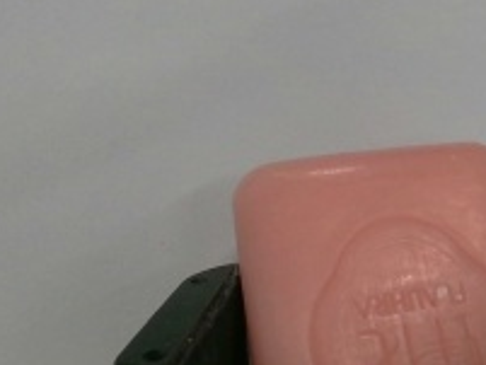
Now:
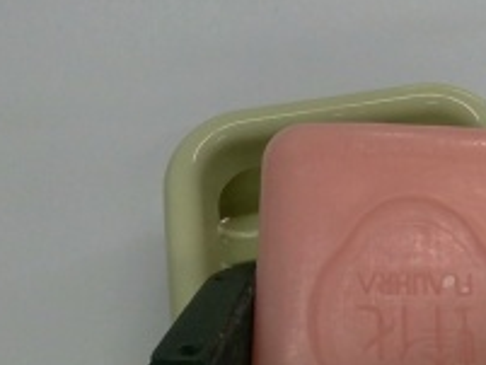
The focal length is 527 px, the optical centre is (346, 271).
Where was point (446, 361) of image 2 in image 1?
moved
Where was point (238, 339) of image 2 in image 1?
on the gripper
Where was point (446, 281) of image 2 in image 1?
moved
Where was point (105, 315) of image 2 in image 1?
out of view
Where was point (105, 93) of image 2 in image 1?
out of view
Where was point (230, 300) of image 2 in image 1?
on the gripper
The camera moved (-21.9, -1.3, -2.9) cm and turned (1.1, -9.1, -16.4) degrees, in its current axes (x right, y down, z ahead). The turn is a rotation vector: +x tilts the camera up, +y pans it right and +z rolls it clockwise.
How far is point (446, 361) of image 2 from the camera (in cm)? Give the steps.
In image 1: it moved, so can't triangulate
Estimated depth ≈ 7.0 cm
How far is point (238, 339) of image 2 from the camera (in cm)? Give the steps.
In image 1: it moves with the camera, so can't triangulate
Estimated depth ≈ 7.3 cm
